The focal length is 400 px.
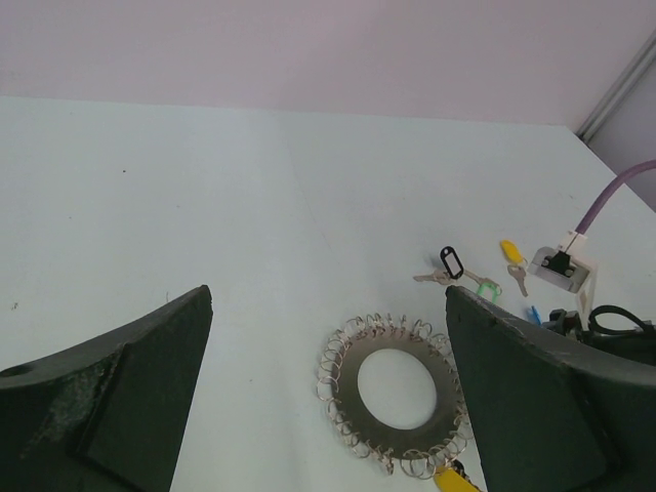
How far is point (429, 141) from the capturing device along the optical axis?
0.732m

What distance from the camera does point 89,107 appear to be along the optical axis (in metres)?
0.595

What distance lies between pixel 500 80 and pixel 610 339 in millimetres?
611

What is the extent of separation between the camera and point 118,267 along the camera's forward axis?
1.423ft

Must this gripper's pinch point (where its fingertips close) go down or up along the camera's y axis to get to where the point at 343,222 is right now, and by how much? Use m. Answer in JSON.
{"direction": "up", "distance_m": 0.054}

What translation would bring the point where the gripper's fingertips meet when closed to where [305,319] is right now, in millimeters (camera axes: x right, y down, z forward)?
(-27, 60, 293)

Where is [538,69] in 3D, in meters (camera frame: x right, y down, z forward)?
(0.398, -0.346, 0.762)

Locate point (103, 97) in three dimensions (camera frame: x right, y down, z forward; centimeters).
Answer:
(-34.9, -23.1, 60.6)

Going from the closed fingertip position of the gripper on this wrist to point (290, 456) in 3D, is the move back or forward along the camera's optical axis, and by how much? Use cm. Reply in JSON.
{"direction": "forward", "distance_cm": 20.0}

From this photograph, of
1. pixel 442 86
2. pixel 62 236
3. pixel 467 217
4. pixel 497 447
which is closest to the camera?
pixel 497 447

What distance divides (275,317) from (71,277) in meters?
0.216

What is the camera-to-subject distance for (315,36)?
0.612 meters

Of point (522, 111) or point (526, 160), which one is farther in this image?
point (522, 111)

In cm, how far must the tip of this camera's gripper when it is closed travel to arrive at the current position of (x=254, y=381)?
27.1

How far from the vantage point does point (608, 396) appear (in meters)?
0.063

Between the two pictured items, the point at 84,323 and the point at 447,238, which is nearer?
the point at 84,323

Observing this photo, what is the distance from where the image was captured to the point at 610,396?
6.3 centimetres

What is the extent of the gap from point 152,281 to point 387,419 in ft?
0.935

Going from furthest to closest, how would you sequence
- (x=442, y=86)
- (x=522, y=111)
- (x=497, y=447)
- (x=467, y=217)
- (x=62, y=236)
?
(x=522, y=111), (x=442, y=86), (x=467, y=217), (x=62, y=236), (x=497, y=447)

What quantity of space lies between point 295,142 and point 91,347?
58.9 centimetres

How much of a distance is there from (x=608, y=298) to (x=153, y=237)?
61.9 cm

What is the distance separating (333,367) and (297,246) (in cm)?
16.5

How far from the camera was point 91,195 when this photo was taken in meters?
0.490

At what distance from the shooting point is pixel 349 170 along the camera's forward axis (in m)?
0.630

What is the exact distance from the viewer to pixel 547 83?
79.6 centimetres

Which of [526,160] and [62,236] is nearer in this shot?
[62,236]

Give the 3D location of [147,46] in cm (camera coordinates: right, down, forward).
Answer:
(-26.3, -28.9, 56.5)
